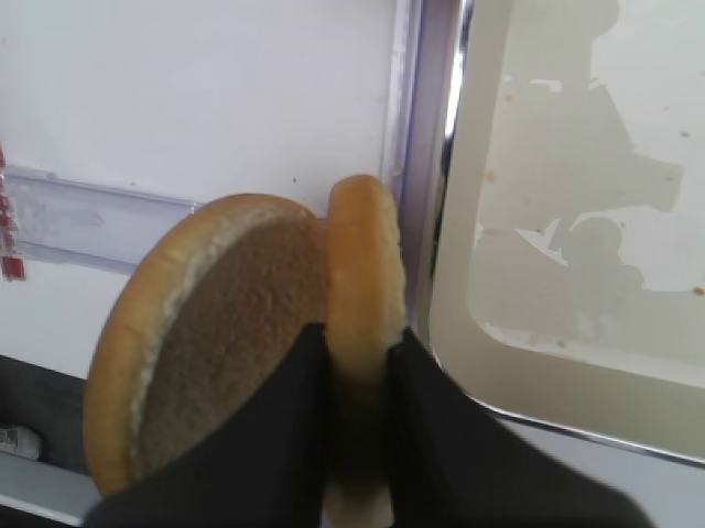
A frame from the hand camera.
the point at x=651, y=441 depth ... 15.5 cm
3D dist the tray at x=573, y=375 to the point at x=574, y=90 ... 8.8 cm
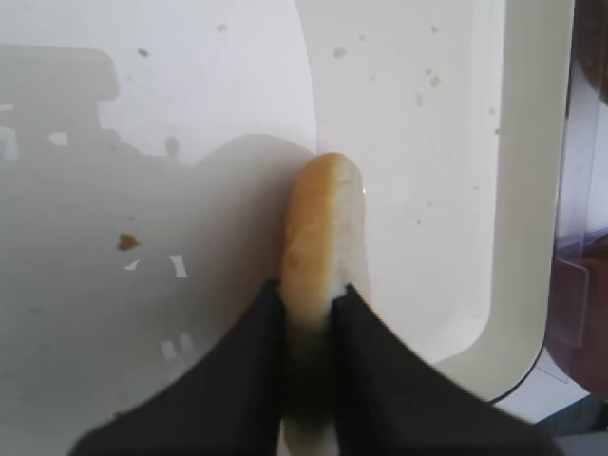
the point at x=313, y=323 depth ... 10.3 cm
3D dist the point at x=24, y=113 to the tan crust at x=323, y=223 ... 8.4 cm
